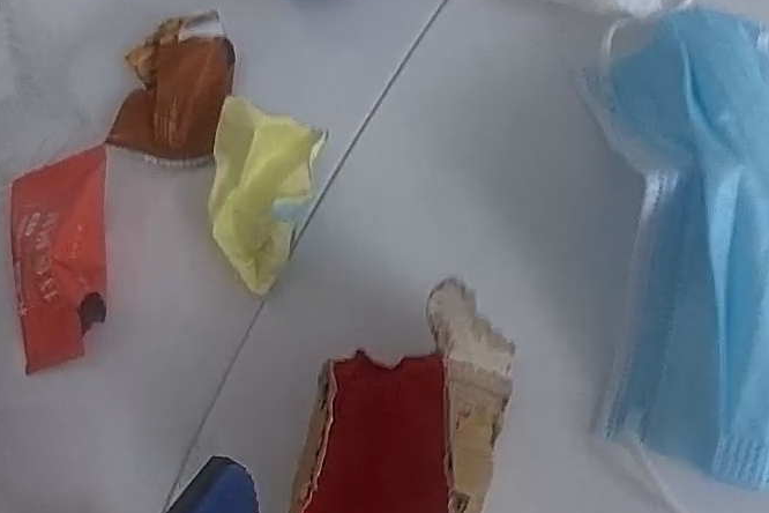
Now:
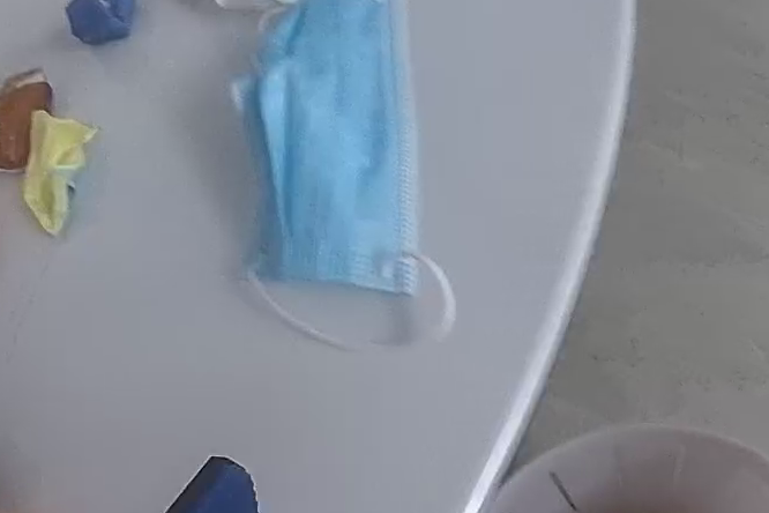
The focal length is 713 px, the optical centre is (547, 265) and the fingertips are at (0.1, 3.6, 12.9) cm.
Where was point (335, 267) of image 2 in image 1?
out of view
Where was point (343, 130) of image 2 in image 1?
out of view
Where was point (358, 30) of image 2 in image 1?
out of view
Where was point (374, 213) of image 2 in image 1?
out of view
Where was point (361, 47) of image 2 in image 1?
out of view
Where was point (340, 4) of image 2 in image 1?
[738, 54]
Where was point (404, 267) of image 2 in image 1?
out of view
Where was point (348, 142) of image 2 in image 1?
out of view
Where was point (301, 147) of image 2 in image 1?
[759, 304]
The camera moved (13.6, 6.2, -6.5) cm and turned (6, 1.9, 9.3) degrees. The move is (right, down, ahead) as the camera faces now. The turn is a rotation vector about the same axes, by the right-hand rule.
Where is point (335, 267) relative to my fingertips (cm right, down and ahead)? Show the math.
Same point in image 1: out of view, so can't triangulate
Estimated depth: about 23.5 cm
Right of the camera: about -7.2 cm
Down from the camera: about 0.1 cm
From the fingertips = (right, down, depth) - fingertips = (-7.2, 0.1, 23.5) - (0.1, 3.6, 12.9) = (-7.3, -3.5, 10.6) cm
If I closed now, would that point be between the fingertips? no
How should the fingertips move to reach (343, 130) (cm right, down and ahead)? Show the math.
Same point in image 1: out of view, so can't triangulate
Estimated depth: about 24.7 cm
Right of the camera: about -7.4 cm
Down from the camera: about -4.9 cm
From the fingertips = (right, down, depth) - fingertips = (-7.4, -4.9, 24.7) - (0.1, 3.6, 12.9) = (-7.5, -8.5, 11.8) cm
If I closed now, would that point be between the fingertips? no
